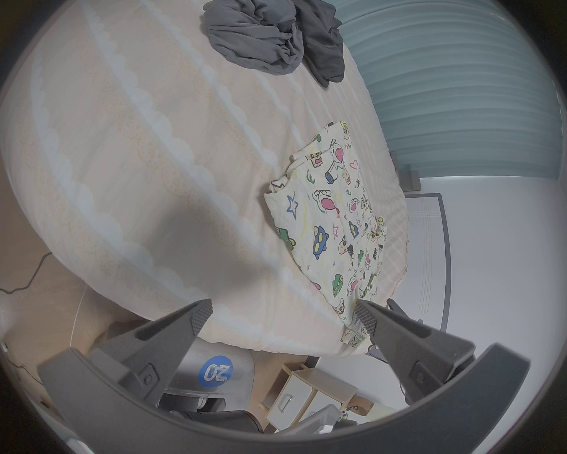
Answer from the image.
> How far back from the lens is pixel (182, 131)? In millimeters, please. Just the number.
98
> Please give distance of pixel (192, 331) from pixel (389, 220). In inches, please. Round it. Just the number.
35
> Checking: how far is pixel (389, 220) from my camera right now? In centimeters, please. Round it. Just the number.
71
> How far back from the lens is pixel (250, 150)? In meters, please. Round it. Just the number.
0.15
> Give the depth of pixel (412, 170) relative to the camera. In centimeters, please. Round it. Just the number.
135
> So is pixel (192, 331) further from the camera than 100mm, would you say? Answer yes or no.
No
